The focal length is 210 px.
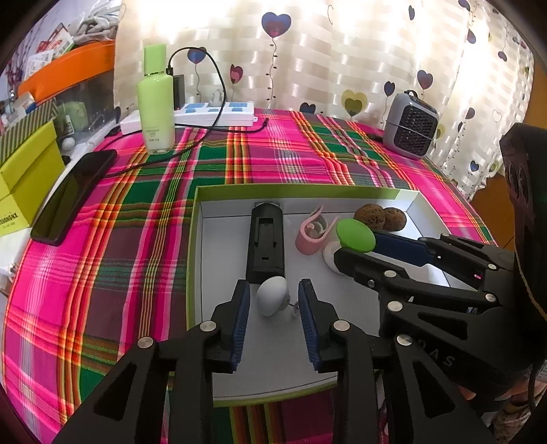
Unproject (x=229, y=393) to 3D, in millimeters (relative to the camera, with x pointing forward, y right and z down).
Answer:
(94, -25, 94)

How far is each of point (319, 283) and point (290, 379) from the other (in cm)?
7.3

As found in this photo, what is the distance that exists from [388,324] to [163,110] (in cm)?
29.8

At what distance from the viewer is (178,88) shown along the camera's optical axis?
270mm

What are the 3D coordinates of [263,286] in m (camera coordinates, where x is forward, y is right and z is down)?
(0.122, -0.006, 0.032)

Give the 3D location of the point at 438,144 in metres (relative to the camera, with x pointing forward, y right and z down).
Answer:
(0.510, 0.565, -0.300)

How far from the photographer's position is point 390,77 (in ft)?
1.228

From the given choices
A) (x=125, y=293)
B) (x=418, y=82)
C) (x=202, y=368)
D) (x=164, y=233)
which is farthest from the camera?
(x=418, y=82)

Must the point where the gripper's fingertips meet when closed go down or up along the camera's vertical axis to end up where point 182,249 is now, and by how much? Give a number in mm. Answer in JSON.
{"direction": "up", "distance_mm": 21}

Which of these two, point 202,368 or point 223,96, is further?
point 223,96

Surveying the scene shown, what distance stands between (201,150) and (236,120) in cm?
10.4

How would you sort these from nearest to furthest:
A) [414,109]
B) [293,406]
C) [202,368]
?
[202,368], [293,406], [414,109]

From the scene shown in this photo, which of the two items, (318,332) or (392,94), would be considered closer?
(318,332)

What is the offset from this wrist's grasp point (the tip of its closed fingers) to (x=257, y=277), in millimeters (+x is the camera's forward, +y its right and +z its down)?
(4, -10, -5)

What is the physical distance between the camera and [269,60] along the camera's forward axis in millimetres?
347

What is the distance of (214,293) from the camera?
0.135 meters

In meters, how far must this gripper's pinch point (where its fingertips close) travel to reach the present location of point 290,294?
0.020

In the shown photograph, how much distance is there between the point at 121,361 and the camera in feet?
0.165

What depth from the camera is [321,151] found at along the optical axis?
0.978ft

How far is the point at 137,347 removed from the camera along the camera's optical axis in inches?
2.34

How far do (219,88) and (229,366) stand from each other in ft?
1.701

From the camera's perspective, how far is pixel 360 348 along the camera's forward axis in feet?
0.200

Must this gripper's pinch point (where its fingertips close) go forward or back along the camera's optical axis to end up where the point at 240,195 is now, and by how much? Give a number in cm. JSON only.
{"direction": "forward", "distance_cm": 3.6}

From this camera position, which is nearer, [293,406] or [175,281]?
[293,406]

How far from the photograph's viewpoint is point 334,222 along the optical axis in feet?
0.555

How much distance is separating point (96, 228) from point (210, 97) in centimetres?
41.4

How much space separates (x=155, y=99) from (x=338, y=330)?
28.3 cm
